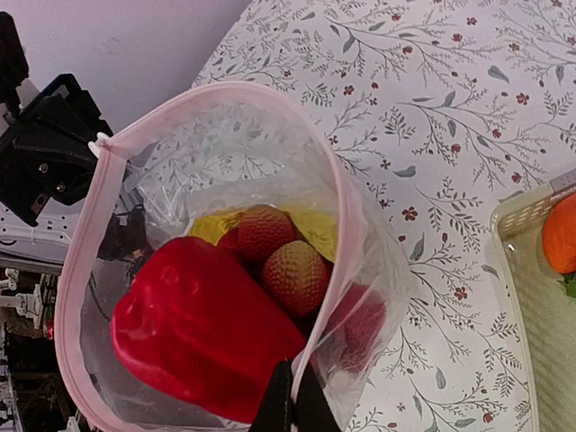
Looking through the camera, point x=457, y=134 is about 0.309 metres away.
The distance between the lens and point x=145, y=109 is 0.642 metres.
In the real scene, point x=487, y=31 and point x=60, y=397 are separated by 4.113 metres, point to point.
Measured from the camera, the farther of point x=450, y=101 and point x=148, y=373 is point x=450, y=101.
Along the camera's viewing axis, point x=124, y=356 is 0.100 metres out.
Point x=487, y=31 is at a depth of 0.301 metres.
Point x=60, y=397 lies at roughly 2.309 metres from the camera.
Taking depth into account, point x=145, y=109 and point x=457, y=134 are 0.648 metres apart.
